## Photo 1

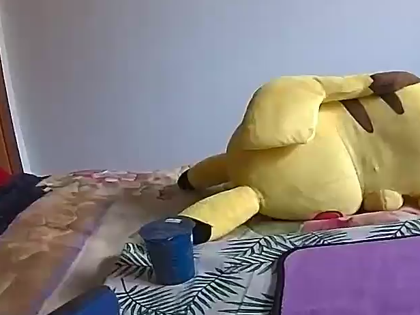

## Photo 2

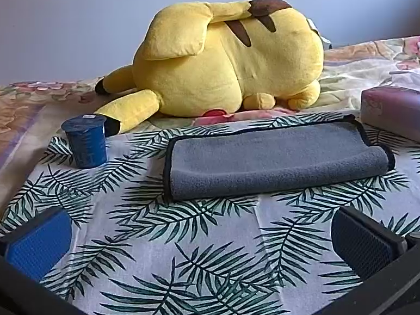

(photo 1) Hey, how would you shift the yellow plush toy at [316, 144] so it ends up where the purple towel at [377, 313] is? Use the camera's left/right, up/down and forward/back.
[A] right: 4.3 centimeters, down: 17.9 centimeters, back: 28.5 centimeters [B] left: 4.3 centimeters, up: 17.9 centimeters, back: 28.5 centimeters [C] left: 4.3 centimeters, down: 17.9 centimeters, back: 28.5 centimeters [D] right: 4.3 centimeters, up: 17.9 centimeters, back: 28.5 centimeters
A
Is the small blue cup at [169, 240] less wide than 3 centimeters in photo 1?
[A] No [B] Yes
A
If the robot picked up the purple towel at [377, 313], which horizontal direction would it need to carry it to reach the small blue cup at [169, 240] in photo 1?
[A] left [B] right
A
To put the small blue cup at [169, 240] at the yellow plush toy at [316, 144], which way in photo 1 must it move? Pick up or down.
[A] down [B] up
B
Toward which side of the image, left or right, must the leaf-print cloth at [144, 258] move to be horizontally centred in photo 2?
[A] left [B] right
B
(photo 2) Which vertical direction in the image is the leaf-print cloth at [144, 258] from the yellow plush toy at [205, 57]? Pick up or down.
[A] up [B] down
B
